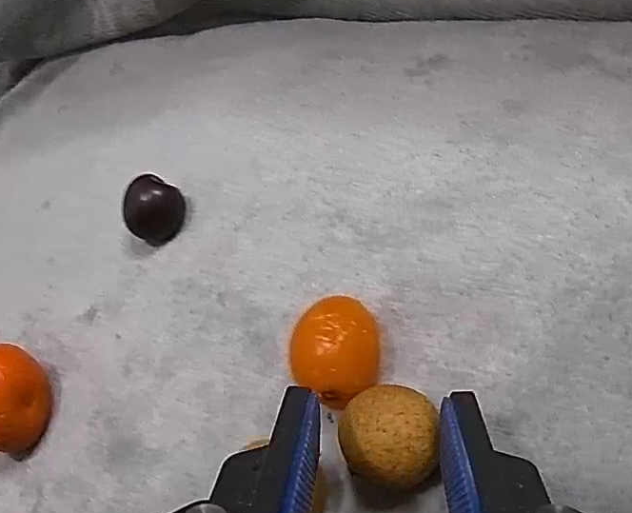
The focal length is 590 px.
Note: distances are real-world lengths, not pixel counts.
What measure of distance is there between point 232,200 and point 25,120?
0.210m

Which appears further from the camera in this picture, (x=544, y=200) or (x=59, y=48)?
(x=59, y=48)

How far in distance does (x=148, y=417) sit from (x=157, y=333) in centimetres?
3.0

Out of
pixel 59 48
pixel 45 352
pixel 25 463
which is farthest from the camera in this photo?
pixel 59 48

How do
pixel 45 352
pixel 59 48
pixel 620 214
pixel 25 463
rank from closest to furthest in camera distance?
1. pixel 620 214
2. pixel 25 463
3. pixel 45 352
4. pixel 59 48

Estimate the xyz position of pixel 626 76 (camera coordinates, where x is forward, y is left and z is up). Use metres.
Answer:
(0.159, -0.096, 0.057)

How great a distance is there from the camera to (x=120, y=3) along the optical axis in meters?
0.283

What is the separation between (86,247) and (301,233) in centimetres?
10.6

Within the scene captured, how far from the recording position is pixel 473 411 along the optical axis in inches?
4.27

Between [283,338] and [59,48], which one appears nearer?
[283,338]

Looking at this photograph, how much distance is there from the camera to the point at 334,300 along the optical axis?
5.99 inches

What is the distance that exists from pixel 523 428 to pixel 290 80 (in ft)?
0.524

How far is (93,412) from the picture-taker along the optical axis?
19.2 centimetres

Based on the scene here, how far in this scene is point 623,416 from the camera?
0.117 meters

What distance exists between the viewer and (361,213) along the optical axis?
18.0cm

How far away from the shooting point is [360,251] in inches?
6.81

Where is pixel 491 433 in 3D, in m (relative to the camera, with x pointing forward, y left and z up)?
(0.130, -0.041, -0.042)

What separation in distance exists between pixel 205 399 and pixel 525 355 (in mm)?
95

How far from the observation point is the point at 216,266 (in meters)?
0.197

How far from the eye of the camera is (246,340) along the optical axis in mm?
176

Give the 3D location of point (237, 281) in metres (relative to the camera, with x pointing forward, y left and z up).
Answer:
(0.189, 0.026, -0.008)

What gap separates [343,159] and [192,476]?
11.2cm

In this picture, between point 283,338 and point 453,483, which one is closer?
point 453,483
